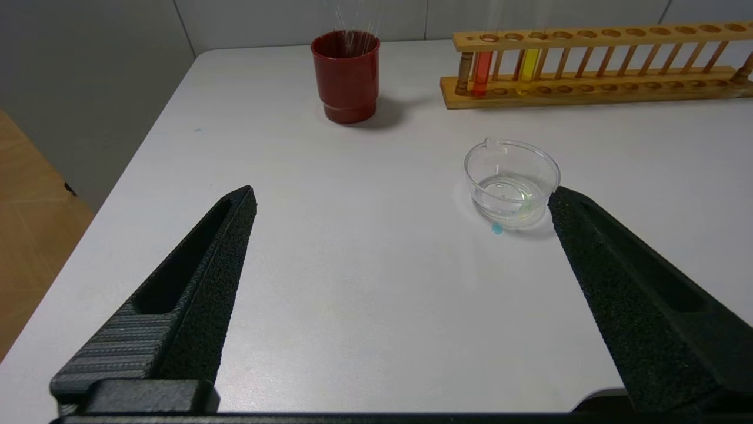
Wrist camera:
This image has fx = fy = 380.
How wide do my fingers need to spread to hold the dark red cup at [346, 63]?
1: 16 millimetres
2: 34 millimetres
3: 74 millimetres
3: 74 millimetres
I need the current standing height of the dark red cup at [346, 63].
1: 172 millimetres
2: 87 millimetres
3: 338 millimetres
2: 87 millimetres
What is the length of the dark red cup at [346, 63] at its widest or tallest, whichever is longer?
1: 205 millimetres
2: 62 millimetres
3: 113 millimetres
3: 113 millimetres
